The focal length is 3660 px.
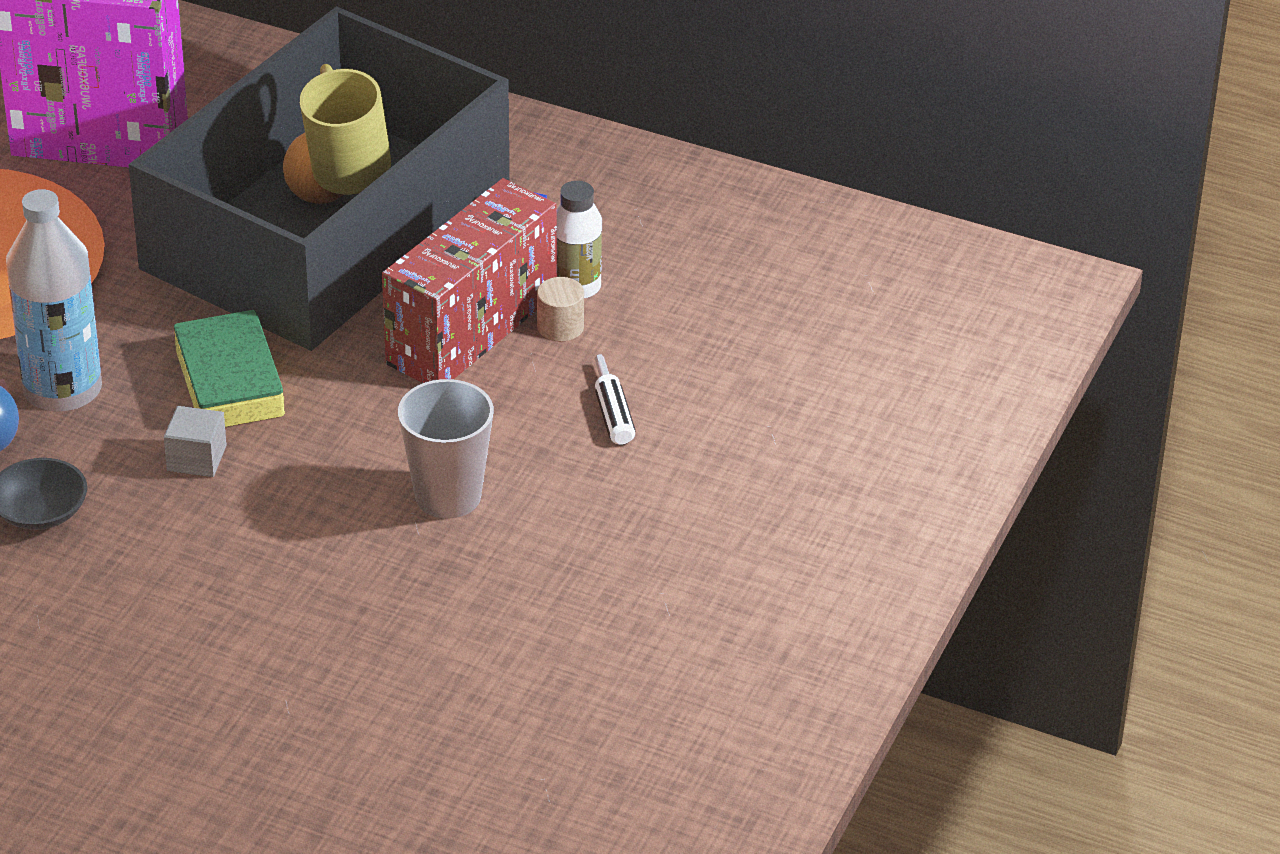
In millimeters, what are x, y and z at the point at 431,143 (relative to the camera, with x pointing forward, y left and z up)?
(3292, 187, 255)

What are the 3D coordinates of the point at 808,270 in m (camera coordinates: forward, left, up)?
(3.353, -0.154, 0.143)

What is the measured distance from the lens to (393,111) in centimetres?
347.3

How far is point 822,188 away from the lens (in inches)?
135.61

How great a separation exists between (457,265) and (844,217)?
16.57 inches

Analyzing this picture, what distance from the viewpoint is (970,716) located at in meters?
4.004

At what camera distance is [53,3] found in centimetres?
333.8

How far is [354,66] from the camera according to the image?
3.470 m

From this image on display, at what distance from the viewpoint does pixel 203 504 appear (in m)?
3.105

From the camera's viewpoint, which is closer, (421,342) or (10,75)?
(421,342)

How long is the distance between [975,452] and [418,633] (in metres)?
0.524

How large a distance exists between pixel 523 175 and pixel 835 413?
438 mm

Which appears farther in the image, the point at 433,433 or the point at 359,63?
the point at 359,63

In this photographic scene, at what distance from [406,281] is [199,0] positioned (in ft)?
2.601

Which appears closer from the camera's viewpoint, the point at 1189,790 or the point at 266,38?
the point at 266,38

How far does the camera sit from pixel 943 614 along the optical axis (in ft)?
9.901

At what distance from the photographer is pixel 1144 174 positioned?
11.370 feet

